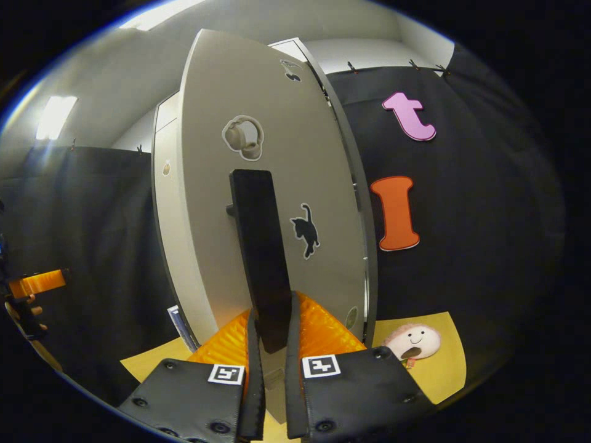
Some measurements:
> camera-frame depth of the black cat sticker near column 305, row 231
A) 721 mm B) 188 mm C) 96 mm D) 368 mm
B
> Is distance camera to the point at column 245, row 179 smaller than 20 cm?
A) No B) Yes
B
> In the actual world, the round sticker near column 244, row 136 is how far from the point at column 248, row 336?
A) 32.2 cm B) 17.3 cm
B
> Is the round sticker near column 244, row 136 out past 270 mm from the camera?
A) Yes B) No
B
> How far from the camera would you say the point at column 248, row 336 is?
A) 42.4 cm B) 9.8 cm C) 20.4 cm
B
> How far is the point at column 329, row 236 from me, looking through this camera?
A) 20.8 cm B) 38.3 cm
A
